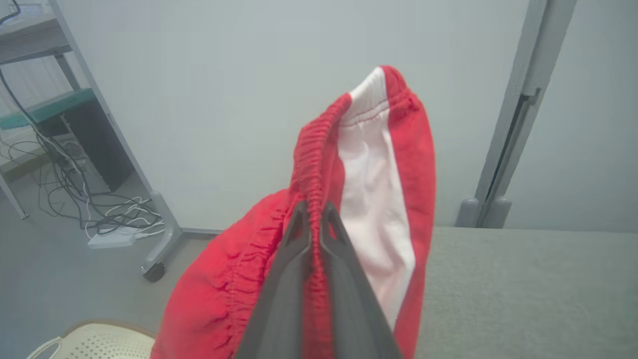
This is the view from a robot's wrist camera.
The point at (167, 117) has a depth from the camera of 61.8 centimetres.
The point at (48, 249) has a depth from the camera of 99.9 centimetres.
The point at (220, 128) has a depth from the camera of 60.9 centimetres.
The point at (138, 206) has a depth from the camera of 112.1 centimetres.
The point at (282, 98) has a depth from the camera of 53.4 centimetres.
